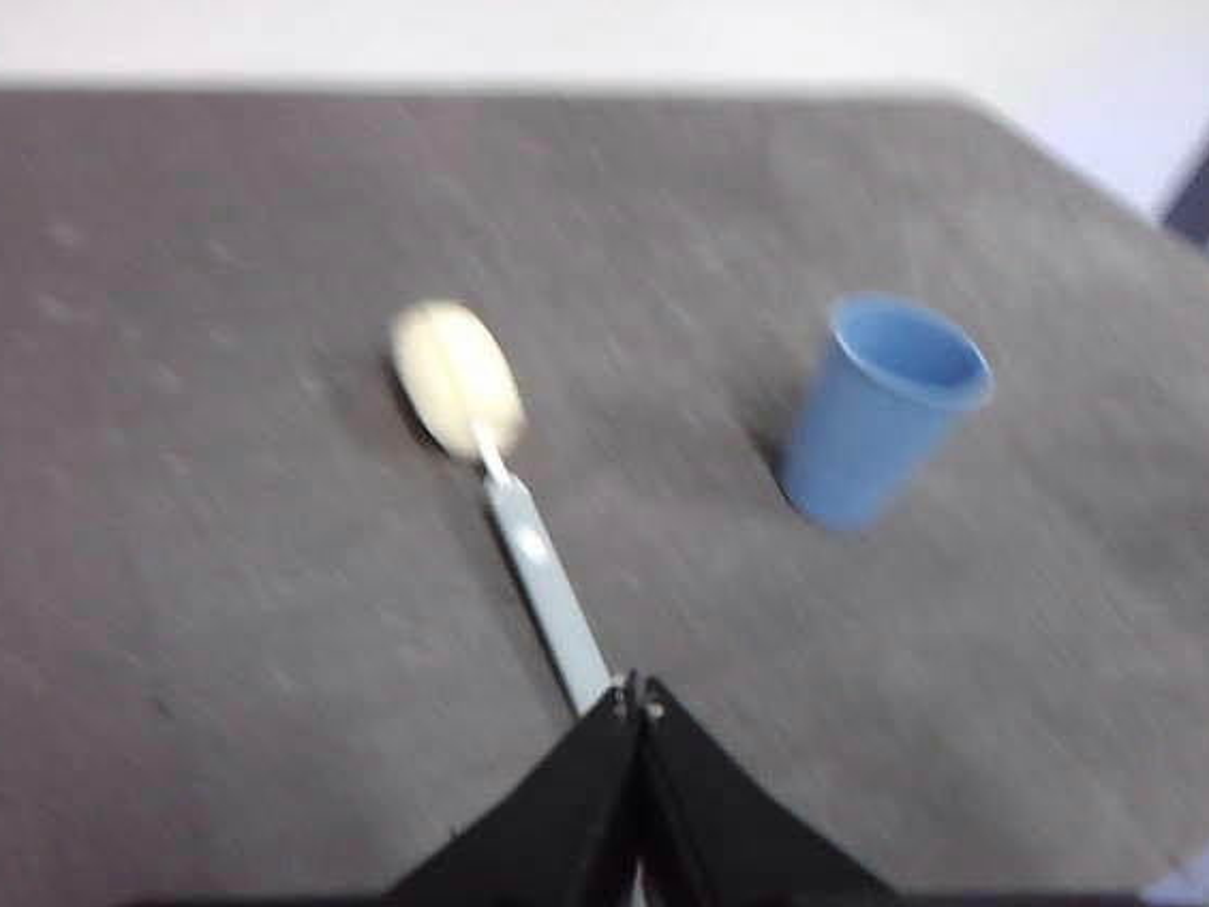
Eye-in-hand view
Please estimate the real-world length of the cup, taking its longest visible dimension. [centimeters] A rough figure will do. 12
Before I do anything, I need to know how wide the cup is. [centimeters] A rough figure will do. 7
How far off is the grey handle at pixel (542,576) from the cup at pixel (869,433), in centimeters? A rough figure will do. 17
